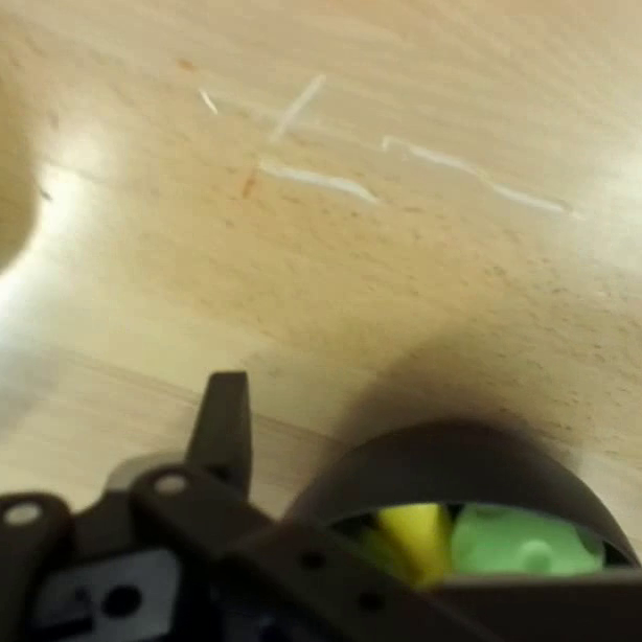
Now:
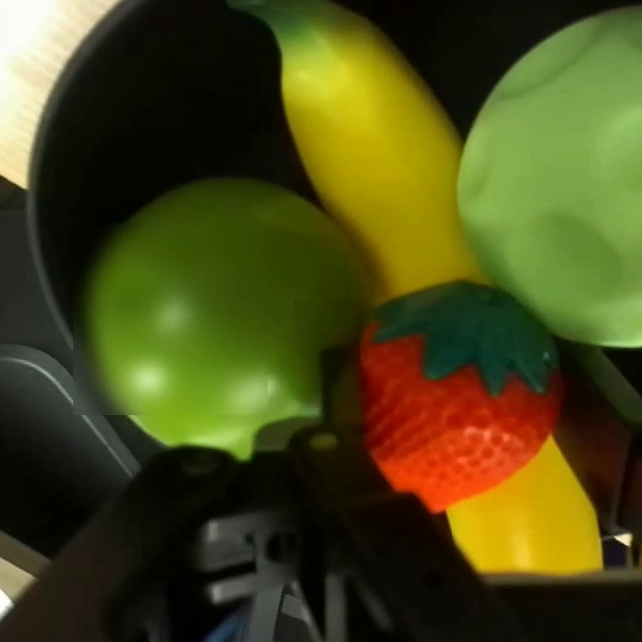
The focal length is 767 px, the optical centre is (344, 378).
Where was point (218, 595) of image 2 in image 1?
on the gripper
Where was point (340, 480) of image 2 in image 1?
on the gripper
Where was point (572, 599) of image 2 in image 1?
on the gripper
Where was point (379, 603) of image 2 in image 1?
on the gripper
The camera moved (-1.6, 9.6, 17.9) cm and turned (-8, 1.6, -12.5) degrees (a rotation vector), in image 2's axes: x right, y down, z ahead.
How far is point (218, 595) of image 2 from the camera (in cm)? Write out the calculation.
Same point in image 1: it moves with the camera, so can't triangulate
Depth by eye ≈ 11.5 cm
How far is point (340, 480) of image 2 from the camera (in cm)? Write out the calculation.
Same point in image 1: it moves with the camera, so can't triangulate
Depth by eye ≈ 11.3 cm
